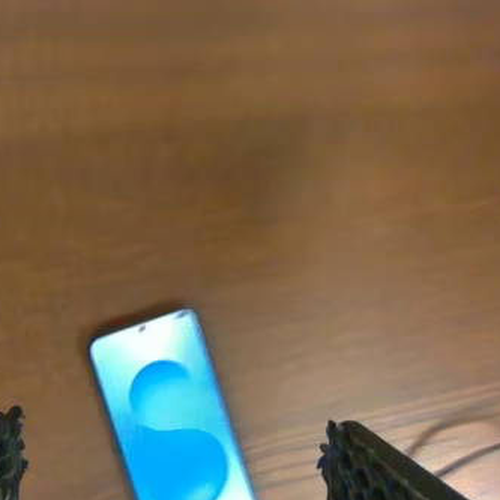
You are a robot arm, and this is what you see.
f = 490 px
Input: Distance between end-effector fingertips and the phone located at 149,358?
Output: 22 centimetres
